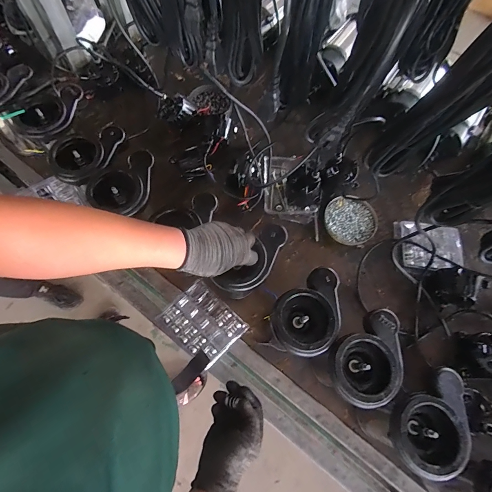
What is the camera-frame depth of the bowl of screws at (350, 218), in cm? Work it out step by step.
Opposite edges: (323, 221), (378, 221)
Physical span parallel to the image plane ≈ 15.0 cm
Apparent span = 378 - 323 = 55 px
Focal length ≈ 290 px
Distance from the camera = focal length × physical span / apparent span = 290 × 15.0 / 55 = 79.1 cm
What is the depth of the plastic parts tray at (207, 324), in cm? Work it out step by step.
Opposite edges: (174, 300), (227, 351)
Physical span parallel to the image plane ≈ 17.0 cm
Apparent span = √((227 - 174)² + (351 - 300)²) = 74 px
Distance from the camera = focal length × physical span / apparent span = 290 × 17.0 / 74 = 66.6 cm
